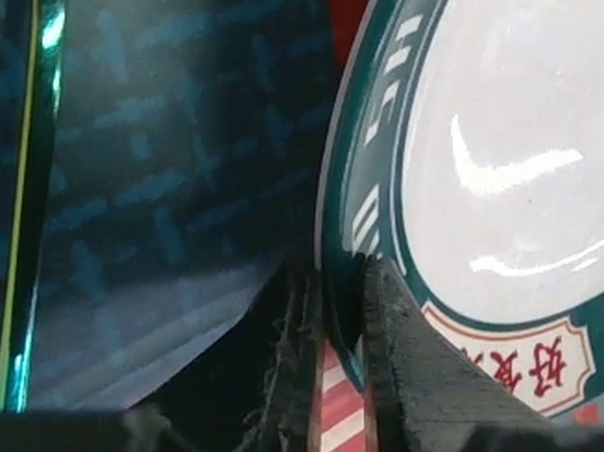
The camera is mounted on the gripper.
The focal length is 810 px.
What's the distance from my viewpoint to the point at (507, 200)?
7.0 in, roughly.

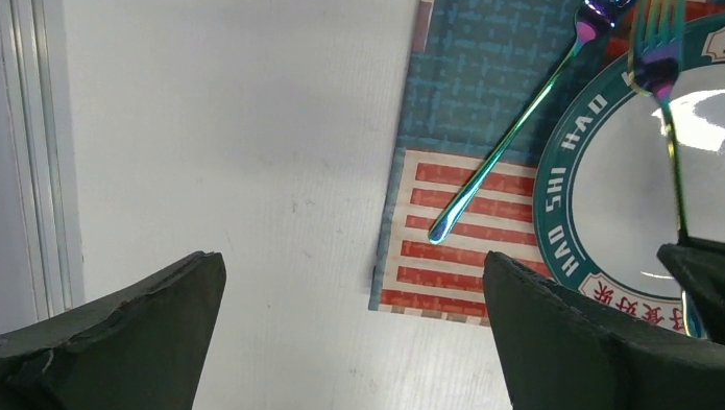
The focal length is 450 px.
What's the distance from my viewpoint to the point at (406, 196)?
11.8 in, roughly.

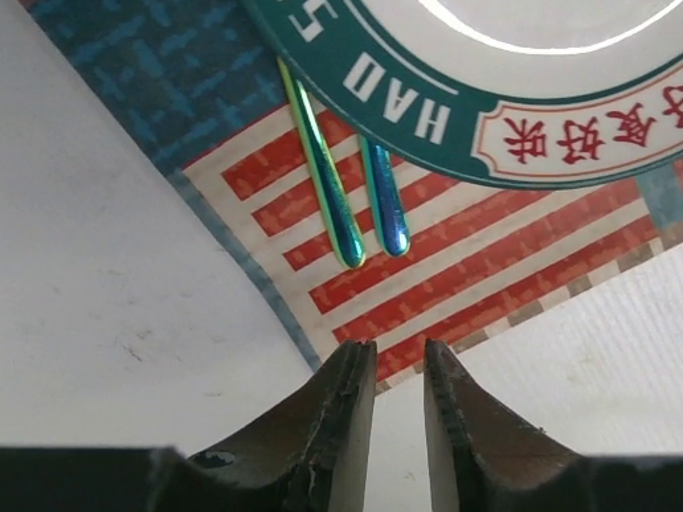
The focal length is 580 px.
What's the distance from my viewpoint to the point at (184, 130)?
7.6 in, roughly.

